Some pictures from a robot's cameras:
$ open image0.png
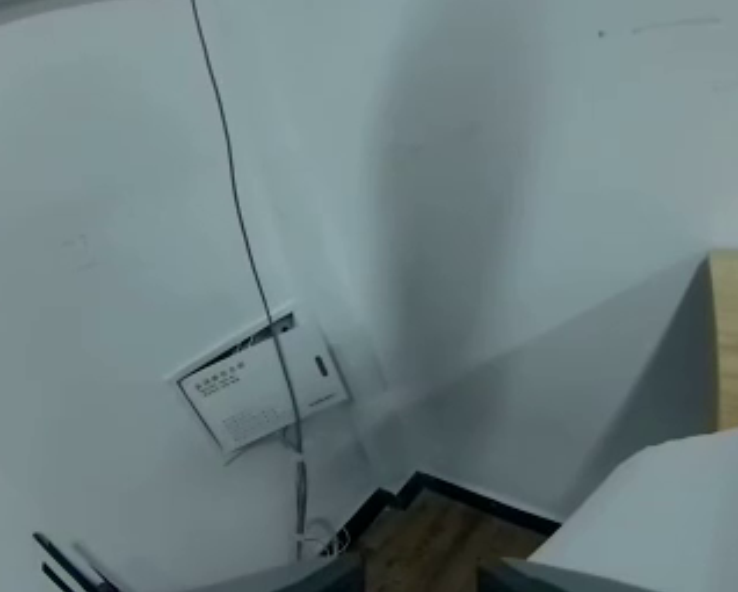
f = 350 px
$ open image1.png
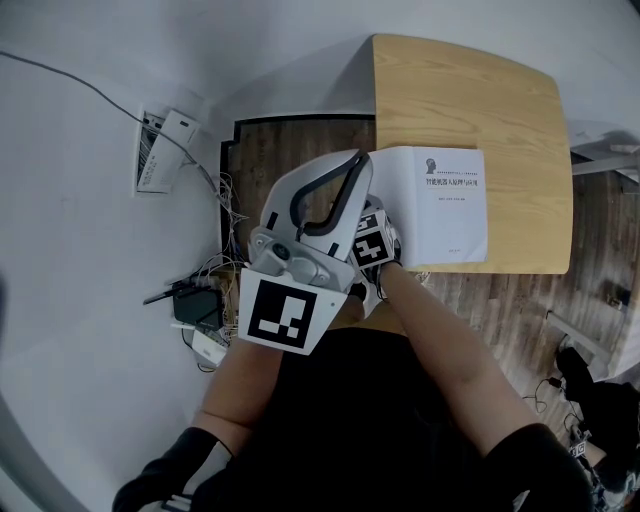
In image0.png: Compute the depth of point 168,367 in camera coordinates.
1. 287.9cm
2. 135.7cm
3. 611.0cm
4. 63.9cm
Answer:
4.
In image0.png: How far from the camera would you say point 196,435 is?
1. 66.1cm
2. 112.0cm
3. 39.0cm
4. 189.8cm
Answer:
1.
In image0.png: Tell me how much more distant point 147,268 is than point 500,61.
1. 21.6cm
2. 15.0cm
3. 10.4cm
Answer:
1.
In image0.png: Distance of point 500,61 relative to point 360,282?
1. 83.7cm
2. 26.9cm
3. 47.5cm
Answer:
3.
